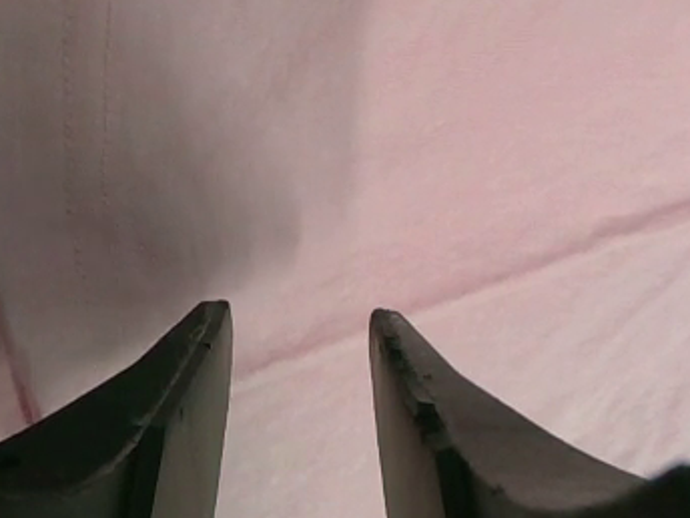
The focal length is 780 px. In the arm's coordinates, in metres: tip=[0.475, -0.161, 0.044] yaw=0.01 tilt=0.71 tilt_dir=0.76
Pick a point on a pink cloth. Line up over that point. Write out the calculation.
Pink cloth: pixel (612, 127)
Spot straight below the gripper: (248, 277)
Gap right in the image ≈ 0.111 m
Gap up in the image ≈ 0.018 m
Image right, in the arm's axes = (cos(yaw), sin(yaw)) = (cos(0.01), sin(0.01)) = (1.000, 0.010)
Image up, in the arm's axes = (-sin(yaw), cos(yaw)) = (-0.010, 1.000)
Move = gap right · image right + gap up · image up = 0.111 · (1.000, 0.010) + 0.018 · (-0.010, 1.000) = (0.111, 0.019) m
Goal = tip + move = (0.475, -0.161) + (0.111, 0.019) = (0.586, -0.142) m
Length of the move = √(0.111² + 0.019²) = 0.113 m
Lined up to begin with (within 0.02 m)? 0.113 ≥ 0.02, so no
